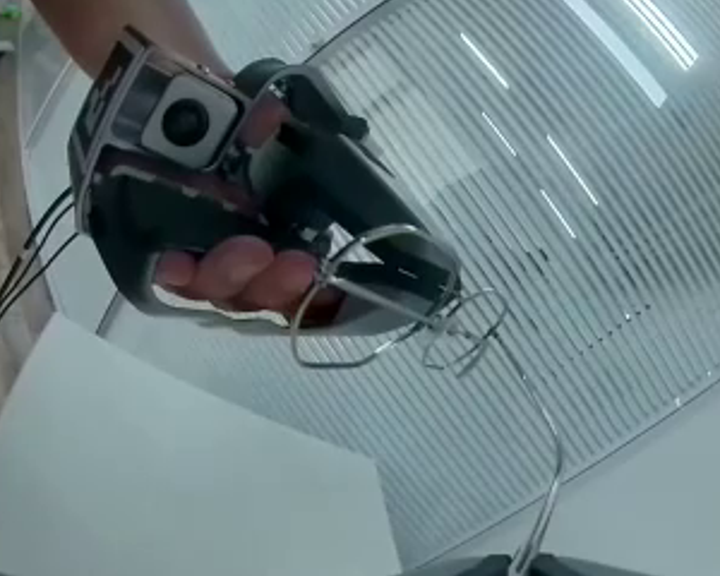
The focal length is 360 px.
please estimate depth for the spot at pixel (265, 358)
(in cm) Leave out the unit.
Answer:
80.8
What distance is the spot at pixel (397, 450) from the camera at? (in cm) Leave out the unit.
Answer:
69.4
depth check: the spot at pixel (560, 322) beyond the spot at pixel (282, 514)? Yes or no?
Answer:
Yes
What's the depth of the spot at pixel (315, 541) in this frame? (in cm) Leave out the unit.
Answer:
41.7
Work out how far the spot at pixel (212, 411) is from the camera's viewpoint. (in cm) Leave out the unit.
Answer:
46.4
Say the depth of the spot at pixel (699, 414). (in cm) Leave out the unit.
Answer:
42.3
